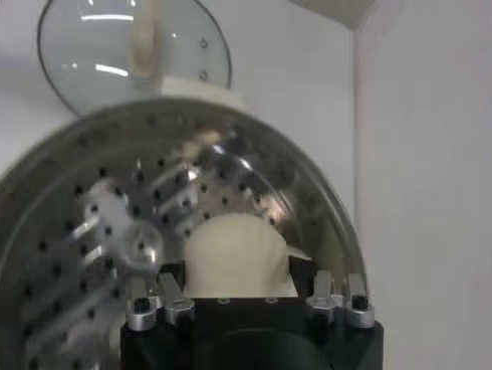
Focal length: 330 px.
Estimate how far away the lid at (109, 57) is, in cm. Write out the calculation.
Real span: about 28.6 cm
Edges: (40, 57), (229, 57)
Apparent span = 229 - 40 = 189 px
Depth = focal length * real span / apparent span = 330 * 28.6 / 189 = 49.9 cm
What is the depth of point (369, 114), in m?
0.598
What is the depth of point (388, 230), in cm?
51.0
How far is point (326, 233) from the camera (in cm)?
31.1
